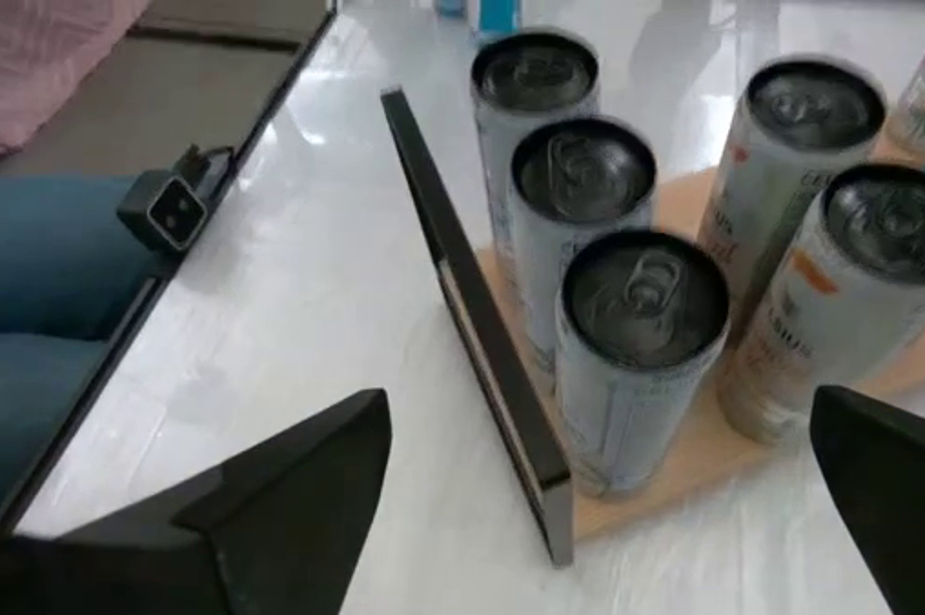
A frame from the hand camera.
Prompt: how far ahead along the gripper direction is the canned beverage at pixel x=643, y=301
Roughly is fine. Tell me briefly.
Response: Approximately 86 mm.

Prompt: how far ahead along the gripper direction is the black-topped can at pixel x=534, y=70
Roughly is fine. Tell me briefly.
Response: Approximately 175 mm.

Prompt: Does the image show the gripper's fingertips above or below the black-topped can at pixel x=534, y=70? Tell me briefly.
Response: In the image, the gripper's fingertips are below the black-topped can at pixel x=534, y=70.

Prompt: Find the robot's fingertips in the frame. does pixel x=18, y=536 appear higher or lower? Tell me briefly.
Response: In the frame, pixel x=18, y=536 appears lower than the robot's fingertips.

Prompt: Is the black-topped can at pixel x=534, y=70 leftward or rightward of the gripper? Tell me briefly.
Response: From what I can see, left.

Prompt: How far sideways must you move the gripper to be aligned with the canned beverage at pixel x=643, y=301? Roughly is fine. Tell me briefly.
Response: Something like 20 mm to the right.

